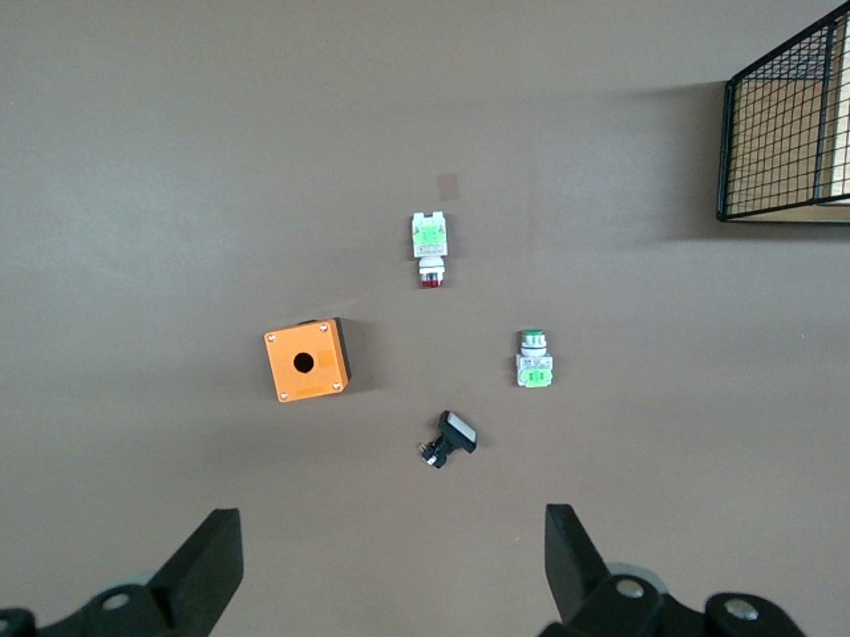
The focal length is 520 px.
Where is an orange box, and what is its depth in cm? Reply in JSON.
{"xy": [308, 358], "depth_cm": 55.5}
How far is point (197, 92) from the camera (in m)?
0.576
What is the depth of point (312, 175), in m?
0.586
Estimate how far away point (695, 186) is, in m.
0.587
